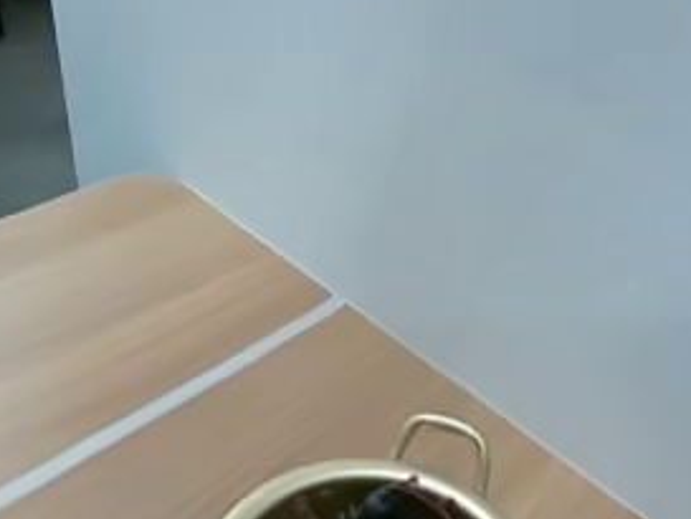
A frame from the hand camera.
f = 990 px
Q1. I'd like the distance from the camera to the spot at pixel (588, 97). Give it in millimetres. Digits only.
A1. 518

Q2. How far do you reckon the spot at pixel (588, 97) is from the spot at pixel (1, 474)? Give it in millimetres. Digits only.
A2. 392

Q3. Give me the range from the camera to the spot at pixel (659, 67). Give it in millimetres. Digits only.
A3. 480

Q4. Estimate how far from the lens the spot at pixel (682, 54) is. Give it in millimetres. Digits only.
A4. 469

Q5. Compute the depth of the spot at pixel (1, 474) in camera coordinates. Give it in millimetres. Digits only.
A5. 591

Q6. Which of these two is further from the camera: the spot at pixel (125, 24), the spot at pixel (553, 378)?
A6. spot at pixel (125, 24)

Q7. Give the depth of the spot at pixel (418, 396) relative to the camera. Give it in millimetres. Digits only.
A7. 672

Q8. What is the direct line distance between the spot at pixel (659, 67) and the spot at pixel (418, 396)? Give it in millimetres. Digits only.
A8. 290

